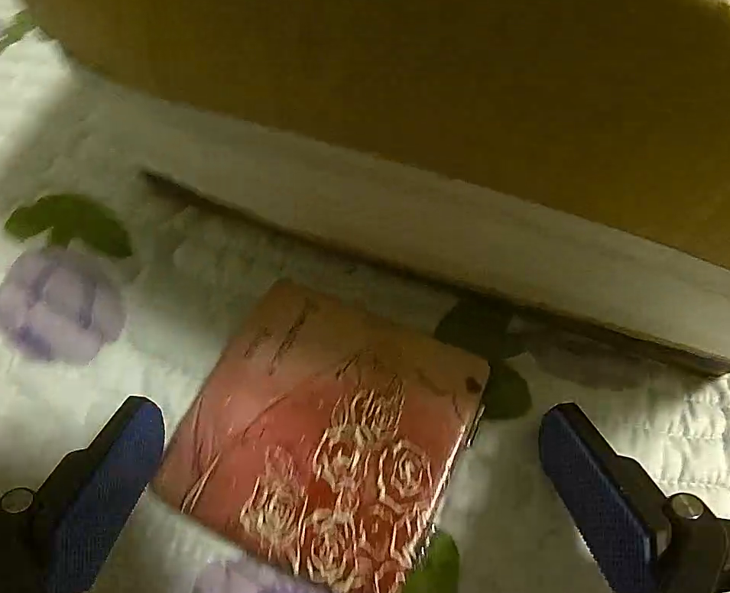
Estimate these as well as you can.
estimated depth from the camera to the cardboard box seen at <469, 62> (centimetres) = 5.6
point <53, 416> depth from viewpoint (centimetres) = 11.0
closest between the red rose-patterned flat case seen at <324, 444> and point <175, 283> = red rose-patterned flat case seen at <324, 444>
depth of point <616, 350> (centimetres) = 12.0
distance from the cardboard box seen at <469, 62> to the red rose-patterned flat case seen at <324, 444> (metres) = 0.090
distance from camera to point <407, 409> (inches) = 4.5
